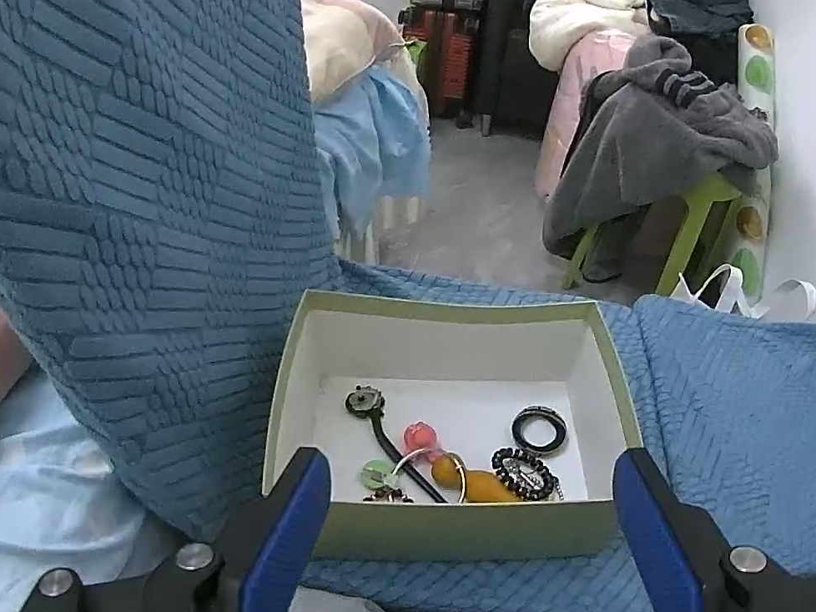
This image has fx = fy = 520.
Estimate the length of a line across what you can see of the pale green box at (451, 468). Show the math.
Real size: about 18.8 cm
Opposite edges: (448, 559), (458, 305)
Size in the image = sqrt((458 - 448)^2 + (559 - 305)^2) = 254 px
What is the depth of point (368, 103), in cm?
64.8
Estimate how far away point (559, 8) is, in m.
1.191
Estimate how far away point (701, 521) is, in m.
0.085
